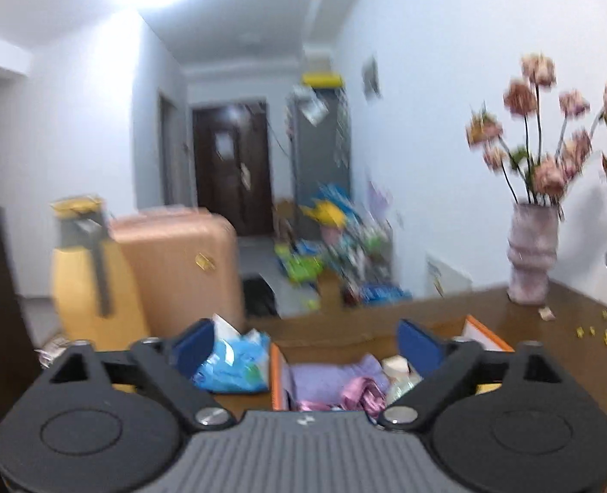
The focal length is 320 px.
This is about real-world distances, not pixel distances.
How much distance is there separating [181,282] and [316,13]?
9.882 feet

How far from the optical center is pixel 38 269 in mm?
2443

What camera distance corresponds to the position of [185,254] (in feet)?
1.700

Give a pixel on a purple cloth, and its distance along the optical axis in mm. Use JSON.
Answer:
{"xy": [331, 380], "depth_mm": 417}

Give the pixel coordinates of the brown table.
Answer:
(571, 366)

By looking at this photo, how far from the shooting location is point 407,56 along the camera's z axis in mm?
1552

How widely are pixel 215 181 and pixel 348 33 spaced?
2.904 metres

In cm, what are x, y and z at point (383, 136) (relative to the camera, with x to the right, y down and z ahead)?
(56.5, -77.7, 214.1)

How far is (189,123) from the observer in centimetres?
438.2

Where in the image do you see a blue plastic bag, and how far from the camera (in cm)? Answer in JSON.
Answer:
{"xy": [234, 363], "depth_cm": 44.9}

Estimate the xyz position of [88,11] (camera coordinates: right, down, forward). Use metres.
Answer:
(-1.906, -2.056, 1.770)

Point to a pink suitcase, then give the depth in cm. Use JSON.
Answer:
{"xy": [180, 266], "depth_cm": 52.0}

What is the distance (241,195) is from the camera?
4.727 m

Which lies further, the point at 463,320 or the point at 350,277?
the point at 350,277

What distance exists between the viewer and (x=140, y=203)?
8.568 ft

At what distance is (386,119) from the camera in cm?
204.0

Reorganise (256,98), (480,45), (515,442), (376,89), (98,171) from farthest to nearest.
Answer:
(256,98) > (98,171) > (376,89) > (480,45) > (515,442)

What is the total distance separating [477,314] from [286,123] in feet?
14.580

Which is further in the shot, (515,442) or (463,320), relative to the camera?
(463,320)

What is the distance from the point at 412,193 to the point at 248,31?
2.768 metres

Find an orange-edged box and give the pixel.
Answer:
[484, 335]

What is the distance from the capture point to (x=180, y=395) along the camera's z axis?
0.066m
